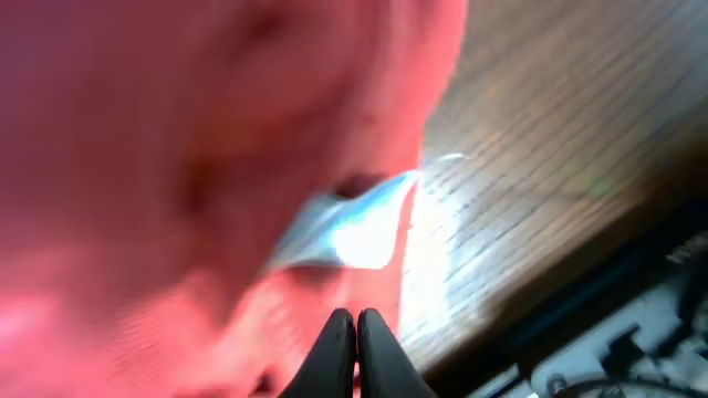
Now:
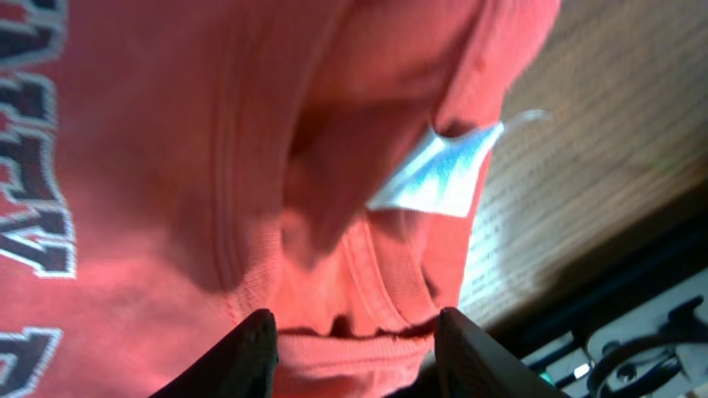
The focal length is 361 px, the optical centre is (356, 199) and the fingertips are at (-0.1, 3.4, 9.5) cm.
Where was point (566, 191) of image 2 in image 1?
[504, 221]
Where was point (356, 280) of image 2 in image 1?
[274, 338]
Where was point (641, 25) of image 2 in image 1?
[563, 56]
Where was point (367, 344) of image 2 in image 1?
out of view
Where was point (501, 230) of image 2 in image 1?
[441, 265]
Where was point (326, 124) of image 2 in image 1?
[214, 176]
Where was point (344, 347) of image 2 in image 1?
out of view
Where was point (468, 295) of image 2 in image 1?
[412, 332]
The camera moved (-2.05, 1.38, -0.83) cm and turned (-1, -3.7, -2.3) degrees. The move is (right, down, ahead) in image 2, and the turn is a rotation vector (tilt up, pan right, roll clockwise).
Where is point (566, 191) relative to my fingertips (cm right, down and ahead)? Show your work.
Same point in image 1: (504, 221)
Lens distortion: small
Without the rotation = (504, 221) rotated by (1, 3.7, 2.3) degrees = (531, 222)
Parallax in x = 531 − 566 = -35 px
Pixels from centre = 531 − 356 = 175 px
Depth = (focal length × move right − pixels from centre × move ahead) / parallax = (361 × (-2.05) − 175 × (-0.83)) / (-35) = (-740.05 − (-145.25)) / (-35) = -594.8 / (-35) = 17.0 cm
Right of the camera = (x − centre x) × depth / focal length = (566 − 356) × 17.0 / 361 = 9.9 cm
Down from the camera = (y − centre y) × depth / focal length = (191 − 199) × 17.0 / 361 = -0.4 cm
Offset = (right, down, depth) − fingertips = (9.9, -0.4, 17.0) − (-0.1, 3.4, 9.5) = (10.0, -3.8, 7.5) cm
Would the fingertips close on that exact spot? no
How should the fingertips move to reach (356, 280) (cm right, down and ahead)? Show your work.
Same point in image 1: (274, 338)
Lens distortion: small
Without the rotation = (274, 338) rotated by (1, 3.7, 2.3) degrees = (293, 326)
Parallax in x = 293 − 356 = -63 px
Pixels from centre = 293 − 356 = -63 px
Depth = (focal length × move right − pixels from centre × move ahead) / parallax = (361 × (-2.05) − (-63) × (-0.83)) / (-63) = (-740.05 − 52.29) / (-63) = -792.34 / (-63) = 12.6 cm
Right of the camera = (x − centre x) × depth / focal length = (356 − 356) × 12.6 / 361 = 0.0 cm
Down from the camera = (y − centre y) × depth / focal length = (280 − 199) × 12.6 / 361 = 2.8 cm
Offset = (right, down, depth) − fingertips = (0.0, 2.8, 12.6) − (-0.1, 3.4, 9.5) = (0.1, -0.6, 3.1) cm
Would the fingertips close on that exact spot? no
